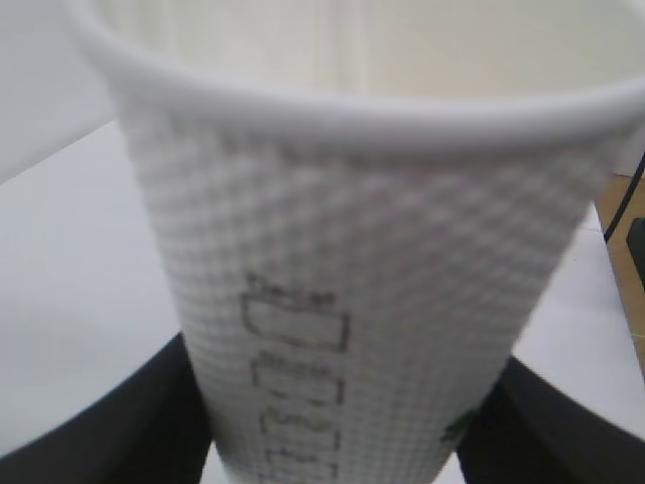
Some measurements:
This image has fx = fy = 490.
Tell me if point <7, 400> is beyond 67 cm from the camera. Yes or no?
no
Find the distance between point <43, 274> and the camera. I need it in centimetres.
41 cm
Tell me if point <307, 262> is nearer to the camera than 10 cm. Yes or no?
yes
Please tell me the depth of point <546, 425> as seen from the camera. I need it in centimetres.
7 cm
